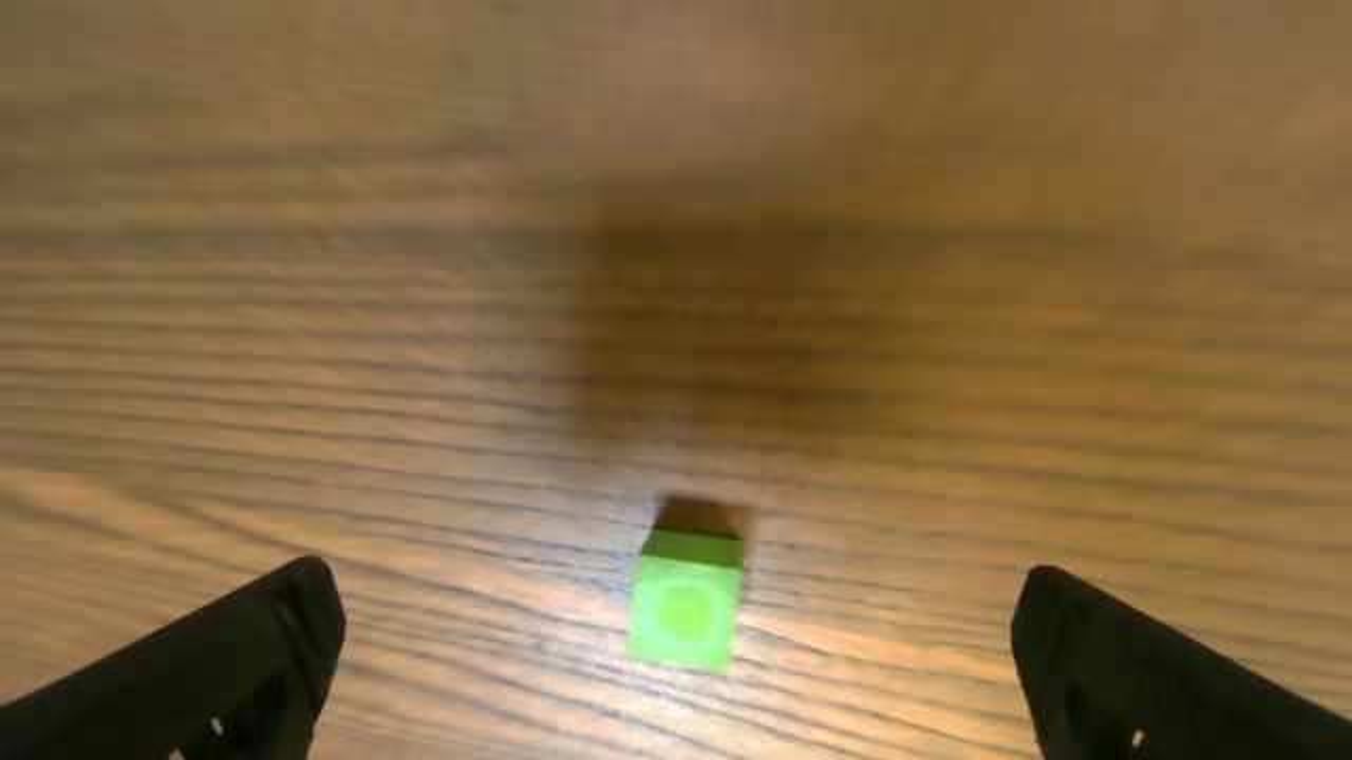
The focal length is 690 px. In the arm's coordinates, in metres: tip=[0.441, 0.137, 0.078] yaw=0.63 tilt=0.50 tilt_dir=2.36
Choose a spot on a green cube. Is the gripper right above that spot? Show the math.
Green cube: at (687, 598)
Going straight down, the gripper lands at: (706, 495)
Gap right in the picture ≈ -0.003 m
Gap up in the picture ≈ -0.023 m
Picture right, in the arm's axes = (cos(yaw), sin(yaw)) = (cos(0.63), sin(0.63)) = (0.808, 0.589)
Picture up, in the arm's axes = (-sin(yaw), cos(yaw)) = (-0.589, 0.808)
Move = gap right * picture right + gap up * picture up = -0.003 * (0.808, 0.589) + (-0.023) * (-0.589, 0.808) = (0.011, -0.020) m
New position = tip + move = (0.441, 0.137) + (0.011, -0.020) = (0.452, 0.117) m
Length of the move = sqrt(0.011^2 + (-0.020)^2) = 0.023 m
Lined up (within 0.02 m)? 0.023 >= 0.02, so no
